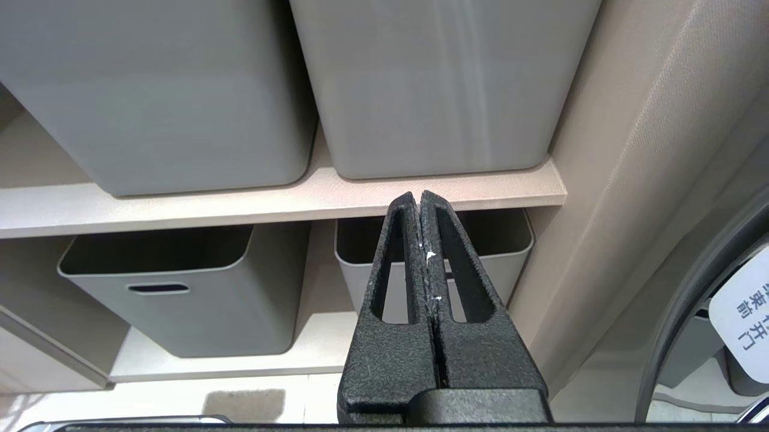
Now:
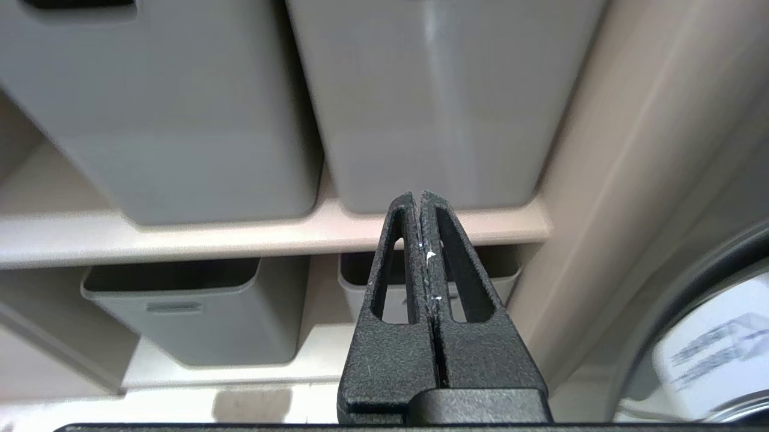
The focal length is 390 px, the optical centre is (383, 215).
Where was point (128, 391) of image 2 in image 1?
[117, 384]
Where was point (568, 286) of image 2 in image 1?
[587, 256]
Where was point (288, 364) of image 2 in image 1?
[285, 354]
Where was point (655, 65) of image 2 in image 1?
out of view
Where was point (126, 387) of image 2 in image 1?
[115, 380]
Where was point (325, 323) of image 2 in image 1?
[324, 311]
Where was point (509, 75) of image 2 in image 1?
[523, 4]
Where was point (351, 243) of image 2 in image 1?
[349, 211]
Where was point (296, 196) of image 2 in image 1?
[286, 162]
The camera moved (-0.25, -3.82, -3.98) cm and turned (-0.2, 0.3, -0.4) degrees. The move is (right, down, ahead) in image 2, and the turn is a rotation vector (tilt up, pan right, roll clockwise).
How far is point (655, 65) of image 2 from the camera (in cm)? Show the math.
Same point in image 1: out of view, so can't triangulate
Depth by eye ≈ 25.6 cm
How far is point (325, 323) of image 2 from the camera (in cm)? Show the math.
Same point in image 1: (324, 311)
Lens distortion: small
With the camera's turn undone = (324, 311) rotated by (0.2, -0.3, 0.4) degrees = (321, 309)
Shift in y = 309 − 323 = -14 px
Pixels from centre = 309 − 215 = 94 px
Depth = (focal length × move down − pixels from centre × move ahead) / shift = (390 × (-3.82) − 94 × (-3.98)) / (-14) = (-1489.8 − (-374.12)) / (-14) = -1115.68 / (-14) = 79.7 cm
